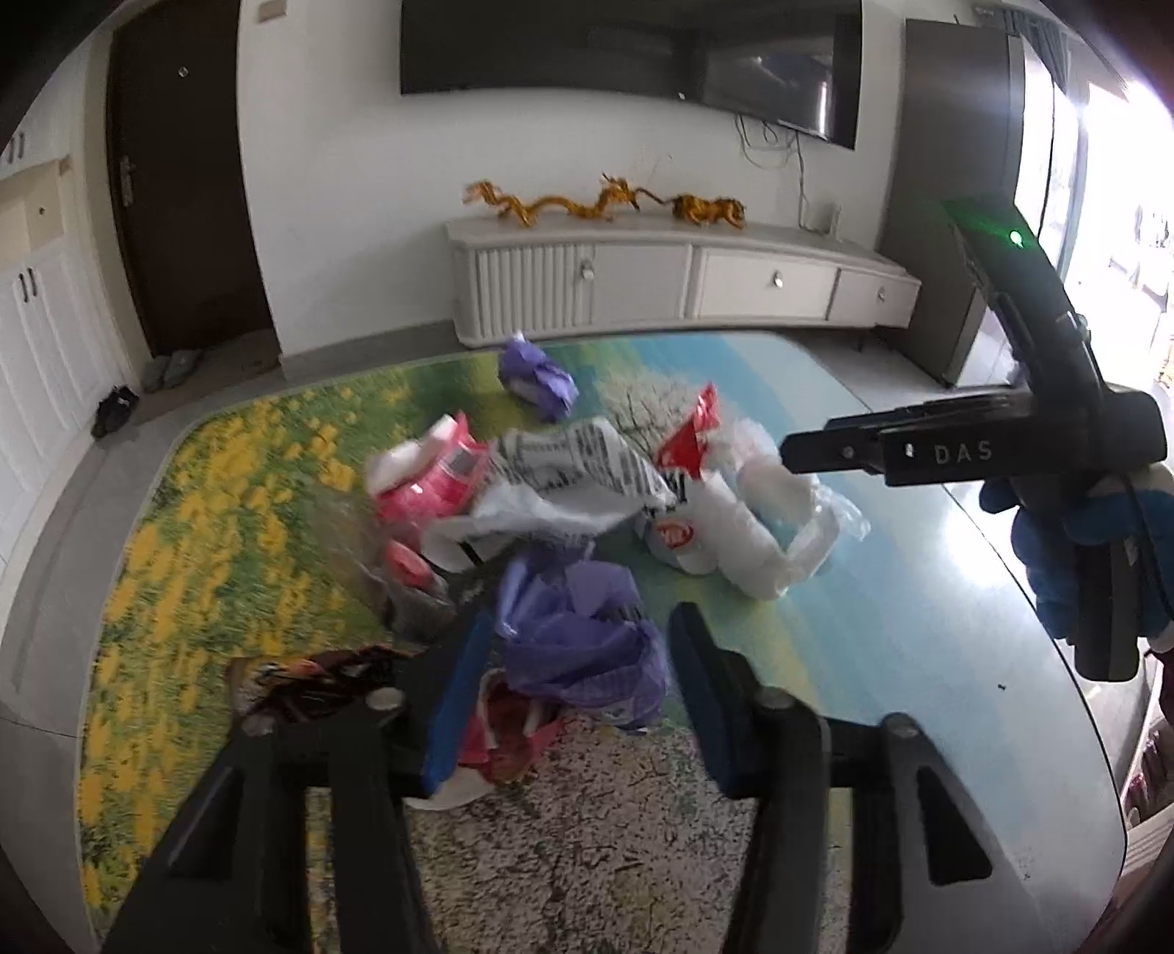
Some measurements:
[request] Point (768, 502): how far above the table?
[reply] Its height is 1.9 centimeters.
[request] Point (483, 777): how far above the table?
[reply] It's 2.3 centimeters up.
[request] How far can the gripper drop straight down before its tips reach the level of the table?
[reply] The drop is 5.1 centimeters.
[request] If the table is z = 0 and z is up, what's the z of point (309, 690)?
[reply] It's 2.7 centimeters up.
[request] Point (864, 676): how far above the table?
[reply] It's 0.0 centimeters up.
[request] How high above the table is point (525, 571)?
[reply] It's 2.5 centimeters up.
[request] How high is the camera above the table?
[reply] It's 16.8 centimeters up.
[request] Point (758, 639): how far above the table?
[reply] Its height is 0.0 centimeters.
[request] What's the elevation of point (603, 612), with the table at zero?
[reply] Its height is 5.1 centimeters.
